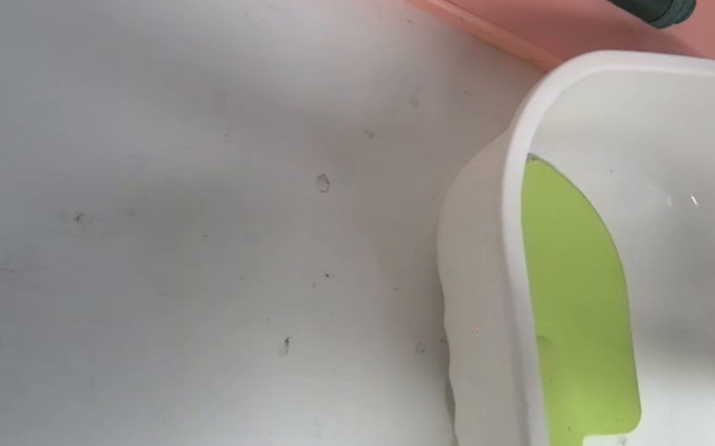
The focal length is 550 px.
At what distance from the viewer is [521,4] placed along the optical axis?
0.21m

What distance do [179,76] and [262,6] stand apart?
0.111 ft

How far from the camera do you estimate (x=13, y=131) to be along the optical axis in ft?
0.53

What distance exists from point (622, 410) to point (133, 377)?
0.16 metres

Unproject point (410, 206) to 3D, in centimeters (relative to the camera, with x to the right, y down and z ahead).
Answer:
(2.0, -0.5, 19.0)

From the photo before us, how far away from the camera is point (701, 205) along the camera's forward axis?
8.98 inches

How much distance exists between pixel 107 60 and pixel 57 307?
63 millimetres

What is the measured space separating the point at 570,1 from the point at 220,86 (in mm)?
150

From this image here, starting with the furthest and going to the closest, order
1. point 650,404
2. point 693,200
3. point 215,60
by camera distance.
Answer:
1. point 693,200
2. point 650,404
3. point 215,60

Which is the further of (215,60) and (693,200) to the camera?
(693,200)

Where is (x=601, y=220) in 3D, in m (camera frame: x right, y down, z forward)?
(0.096, -0.001, 0.201)

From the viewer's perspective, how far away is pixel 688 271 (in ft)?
0.74

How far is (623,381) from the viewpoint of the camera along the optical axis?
0.624 ft

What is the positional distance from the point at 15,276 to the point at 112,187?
0.095ft

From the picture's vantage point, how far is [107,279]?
0.16 meters

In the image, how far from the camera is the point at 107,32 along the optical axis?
0.559ft

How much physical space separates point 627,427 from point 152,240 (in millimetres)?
167

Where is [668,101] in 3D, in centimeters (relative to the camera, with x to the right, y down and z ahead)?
(10.7, -3.9, 17.1)

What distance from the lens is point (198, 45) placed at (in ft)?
0.58

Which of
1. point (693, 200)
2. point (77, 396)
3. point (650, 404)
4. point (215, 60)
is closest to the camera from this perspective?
point (77, 396)

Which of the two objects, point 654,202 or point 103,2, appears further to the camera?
point 654,202

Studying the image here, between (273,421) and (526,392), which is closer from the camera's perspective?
(526,392)

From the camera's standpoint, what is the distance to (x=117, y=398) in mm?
158
